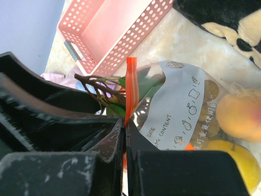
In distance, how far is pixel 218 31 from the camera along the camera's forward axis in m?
0.285

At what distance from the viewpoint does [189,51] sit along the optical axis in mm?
346

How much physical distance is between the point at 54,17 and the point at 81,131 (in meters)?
0.672

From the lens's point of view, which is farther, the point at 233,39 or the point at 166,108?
the point at 233,39

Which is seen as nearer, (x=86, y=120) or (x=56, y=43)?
(x=86, y=120)

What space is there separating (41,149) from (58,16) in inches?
26.98

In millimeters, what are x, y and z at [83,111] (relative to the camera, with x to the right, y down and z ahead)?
(-58, 15, 196)

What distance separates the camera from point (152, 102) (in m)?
0.151

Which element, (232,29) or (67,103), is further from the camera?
(232,29)

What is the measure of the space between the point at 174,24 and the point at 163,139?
30.6cm

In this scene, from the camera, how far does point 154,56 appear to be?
390 mm

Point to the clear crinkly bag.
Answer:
(179, 102)

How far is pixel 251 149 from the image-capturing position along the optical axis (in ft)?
0.939

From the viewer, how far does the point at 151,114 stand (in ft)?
0.490

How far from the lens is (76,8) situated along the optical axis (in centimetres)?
44.1

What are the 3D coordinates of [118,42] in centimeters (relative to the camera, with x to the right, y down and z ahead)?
(-2.5, -12.4, 34.9)

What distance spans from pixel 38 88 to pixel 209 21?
291 mm

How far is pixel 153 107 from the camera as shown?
0.150 meters
